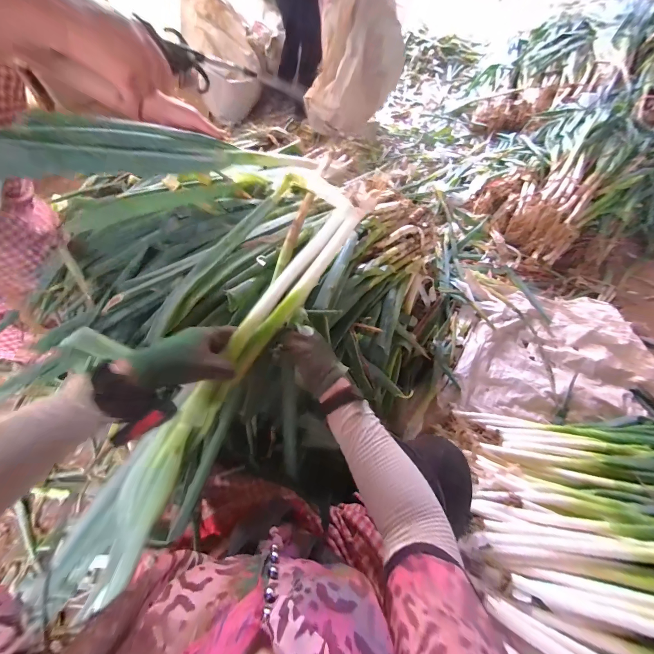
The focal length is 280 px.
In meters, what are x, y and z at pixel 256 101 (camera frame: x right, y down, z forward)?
(-0.511, -1.626, 2.017)

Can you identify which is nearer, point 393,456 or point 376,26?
point 393,456

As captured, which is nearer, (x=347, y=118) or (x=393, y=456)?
(x=393, y=456)

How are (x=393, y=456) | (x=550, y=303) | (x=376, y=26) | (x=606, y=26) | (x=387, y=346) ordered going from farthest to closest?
(x=606, y=26) > (x=376, y=26) > (x=550, y=303) > (x=387, y=346) > (x=393, y=456)

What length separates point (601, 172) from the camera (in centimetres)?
118.0

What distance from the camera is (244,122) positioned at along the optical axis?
1954mm

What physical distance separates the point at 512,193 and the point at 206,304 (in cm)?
148.7

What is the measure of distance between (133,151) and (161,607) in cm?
58.1

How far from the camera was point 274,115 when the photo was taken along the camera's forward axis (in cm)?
194.4

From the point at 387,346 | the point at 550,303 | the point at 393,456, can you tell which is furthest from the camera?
the point at 550,303

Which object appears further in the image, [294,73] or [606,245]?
[294,73]

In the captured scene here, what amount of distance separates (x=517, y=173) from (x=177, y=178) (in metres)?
1.514

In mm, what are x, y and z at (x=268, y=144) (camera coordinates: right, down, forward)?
(-217, -677, 1037)

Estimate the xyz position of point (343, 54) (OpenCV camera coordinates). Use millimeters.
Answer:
(87, -1426, 1469)

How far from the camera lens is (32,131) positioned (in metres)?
0.344

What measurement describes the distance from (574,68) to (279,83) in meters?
1.801

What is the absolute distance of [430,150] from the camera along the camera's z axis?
69.52 inches

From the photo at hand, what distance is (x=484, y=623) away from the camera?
0.227m

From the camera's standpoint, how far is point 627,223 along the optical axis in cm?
124.5

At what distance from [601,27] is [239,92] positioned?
216.9 cm

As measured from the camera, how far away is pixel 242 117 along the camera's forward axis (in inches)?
77.43

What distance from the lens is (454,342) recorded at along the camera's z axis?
3.461 ft

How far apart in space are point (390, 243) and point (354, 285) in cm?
21.6
